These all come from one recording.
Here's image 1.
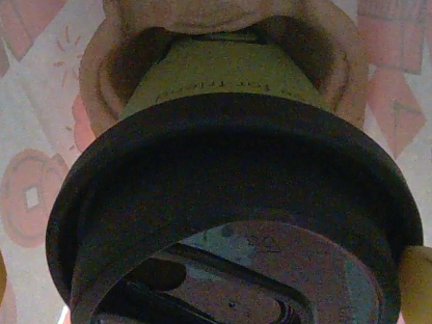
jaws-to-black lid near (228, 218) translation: 5 mm right, 21 mm up, 9 mm back
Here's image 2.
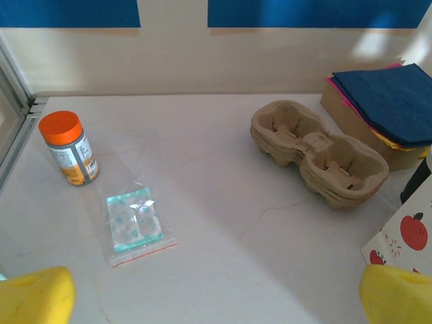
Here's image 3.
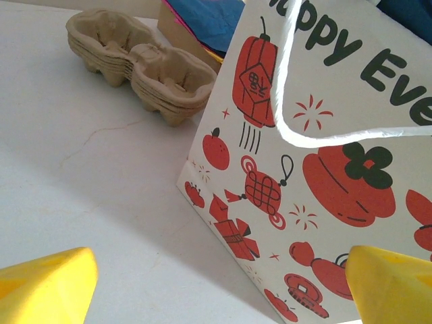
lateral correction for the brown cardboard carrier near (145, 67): left
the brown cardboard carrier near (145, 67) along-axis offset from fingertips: 303 mm
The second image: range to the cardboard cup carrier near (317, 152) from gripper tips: 368 mm
